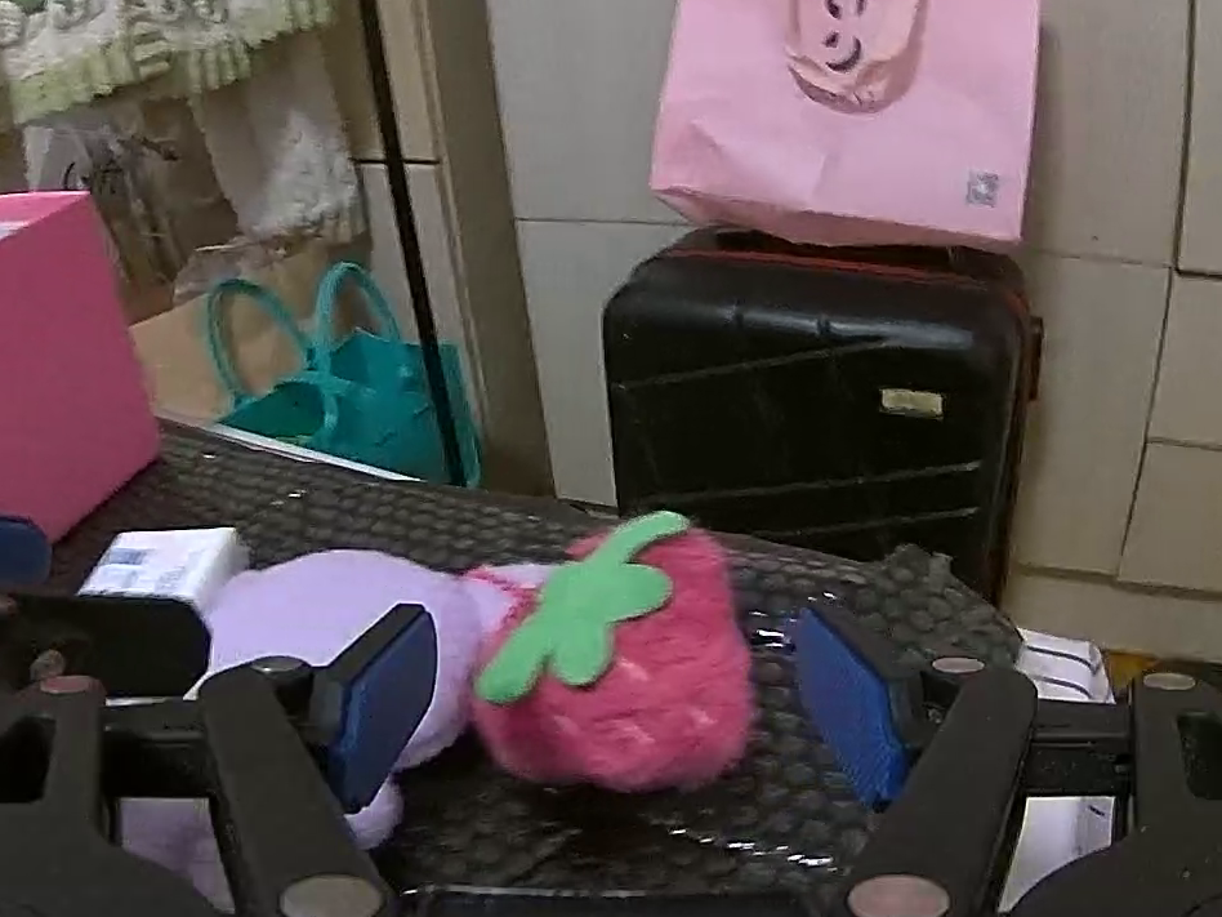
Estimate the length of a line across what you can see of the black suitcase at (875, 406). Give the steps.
Physical span ≈ 35.9 cm
Edges: (605, 362), (1022, 431)
Span in pixels = √((1022 - 605)² + (431 - 362)²) = 423 px
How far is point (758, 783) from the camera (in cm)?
19.9
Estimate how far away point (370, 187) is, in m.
1.28
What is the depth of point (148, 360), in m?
1.07
